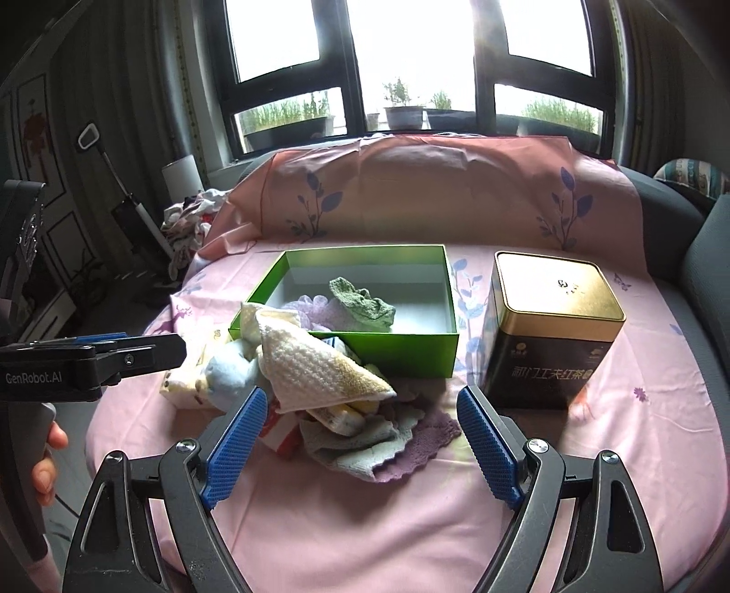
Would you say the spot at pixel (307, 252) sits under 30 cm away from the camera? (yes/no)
No.

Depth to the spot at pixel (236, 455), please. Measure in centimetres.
About 8 cm from the camera.

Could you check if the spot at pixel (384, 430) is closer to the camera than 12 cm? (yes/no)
No.

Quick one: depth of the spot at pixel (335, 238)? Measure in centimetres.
Looks like 62 cm.

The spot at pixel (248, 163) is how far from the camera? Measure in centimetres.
Looks like 110 cm.

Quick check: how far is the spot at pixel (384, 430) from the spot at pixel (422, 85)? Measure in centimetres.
Roughly 134 cm in a straight line.

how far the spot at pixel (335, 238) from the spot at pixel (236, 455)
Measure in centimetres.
Somewhere around 58 cm.

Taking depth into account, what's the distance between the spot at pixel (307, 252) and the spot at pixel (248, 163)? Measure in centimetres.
Looks like 98 cm.

